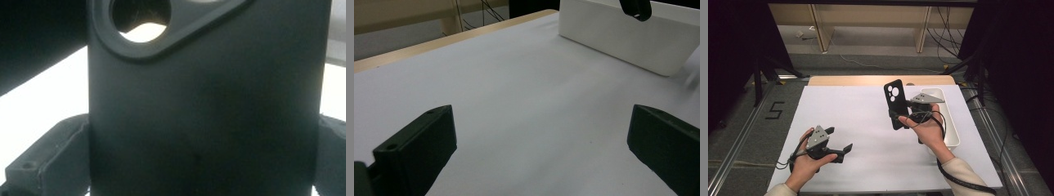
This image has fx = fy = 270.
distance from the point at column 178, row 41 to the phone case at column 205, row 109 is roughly 20 mm
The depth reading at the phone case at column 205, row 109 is 76 mm.
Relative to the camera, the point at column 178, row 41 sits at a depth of 74 mm.
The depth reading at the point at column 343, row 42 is 1637 mm.
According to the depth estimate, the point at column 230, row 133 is 77 mm from the camera.
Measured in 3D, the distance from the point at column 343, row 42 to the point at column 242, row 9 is 1888 mm.
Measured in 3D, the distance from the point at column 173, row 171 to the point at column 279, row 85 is 39 mm.
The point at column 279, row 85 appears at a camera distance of 74 mm.
